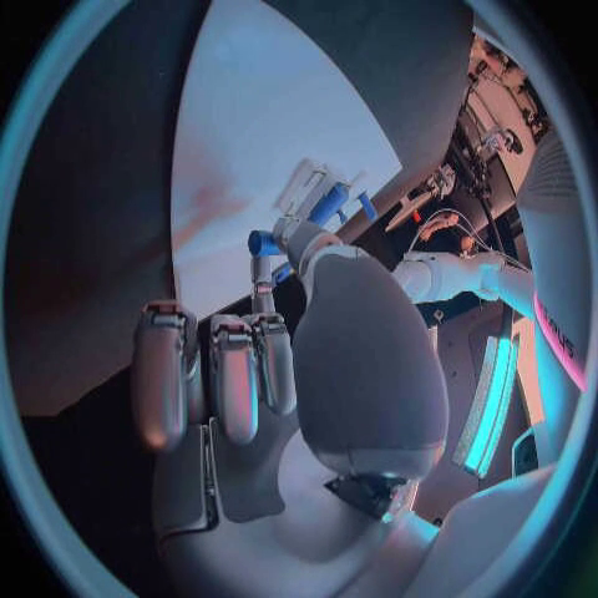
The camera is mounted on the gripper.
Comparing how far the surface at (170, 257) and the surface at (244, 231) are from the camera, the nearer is the surface at (170, 257).
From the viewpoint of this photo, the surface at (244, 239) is one hundred eighty-eight millimetres away.
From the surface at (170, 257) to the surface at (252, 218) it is eighty-seven millimetres.
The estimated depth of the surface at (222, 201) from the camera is one hundred eighteen millimetres.
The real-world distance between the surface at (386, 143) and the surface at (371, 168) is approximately forty-four millimetres.
